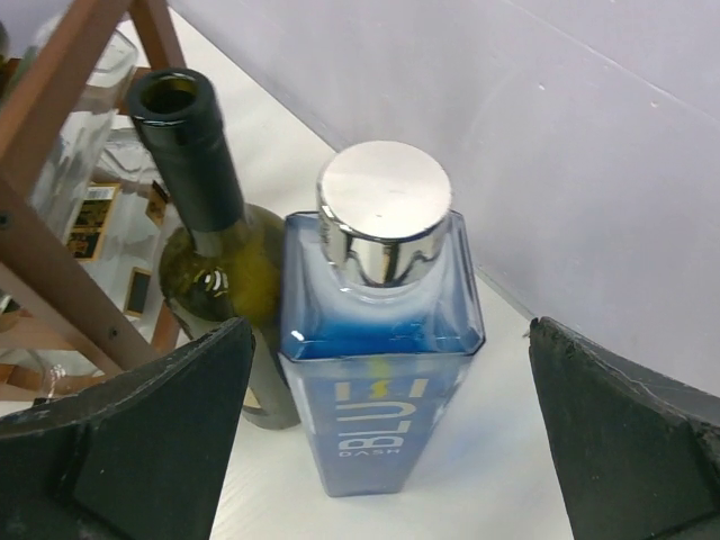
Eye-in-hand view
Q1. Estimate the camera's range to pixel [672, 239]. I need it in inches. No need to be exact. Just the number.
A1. 12

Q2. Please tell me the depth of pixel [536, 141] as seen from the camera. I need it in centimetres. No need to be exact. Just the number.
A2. 35

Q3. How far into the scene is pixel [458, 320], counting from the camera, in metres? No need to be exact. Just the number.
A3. 0.14

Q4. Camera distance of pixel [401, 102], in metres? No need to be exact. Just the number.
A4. 0.44

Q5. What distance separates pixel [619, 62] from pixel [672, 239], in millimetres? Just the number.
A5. 120

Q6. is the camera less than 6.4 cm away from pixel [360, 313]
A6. nope

